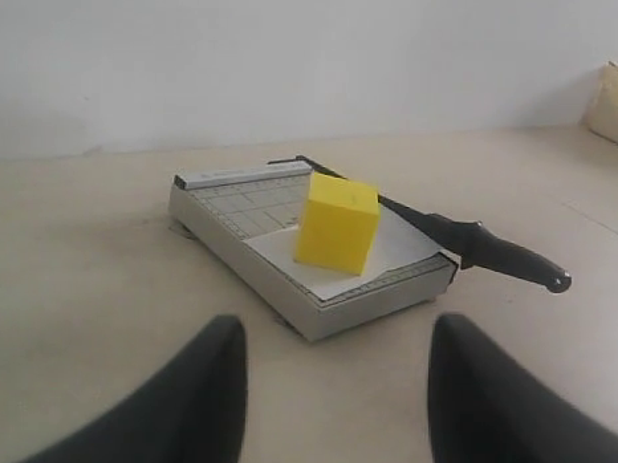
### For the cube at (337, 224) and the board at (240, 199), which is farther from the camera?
the board

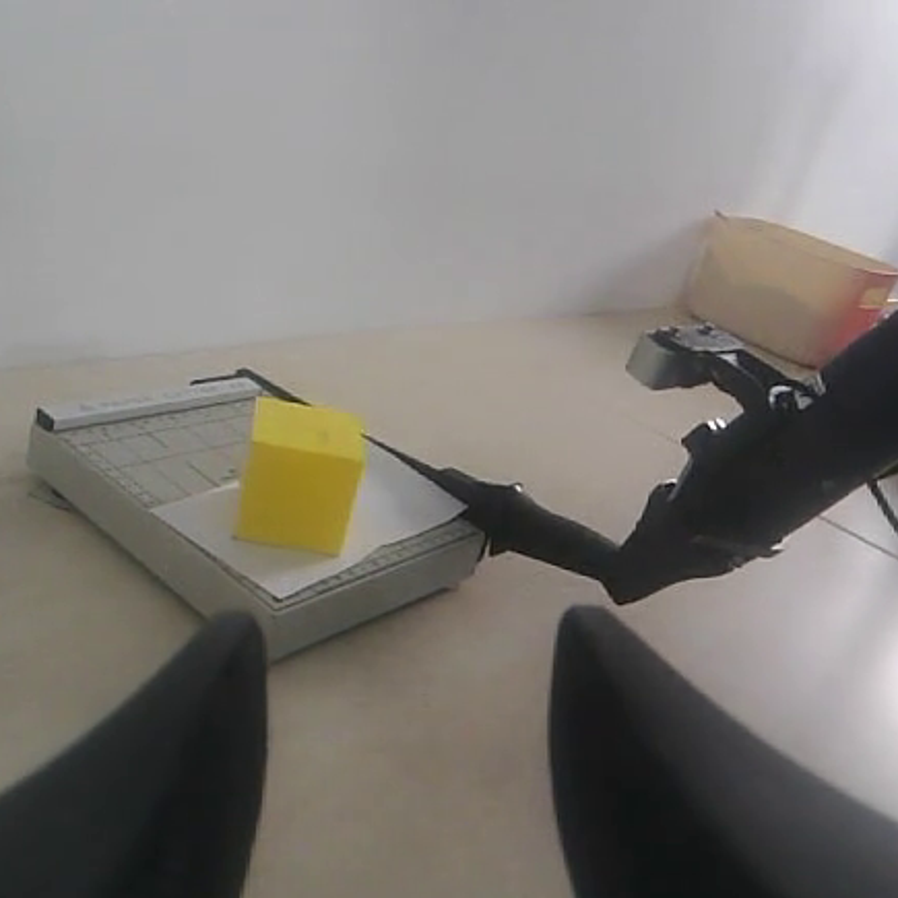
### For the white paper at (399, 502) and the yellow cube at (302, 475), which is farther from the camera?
the white paper

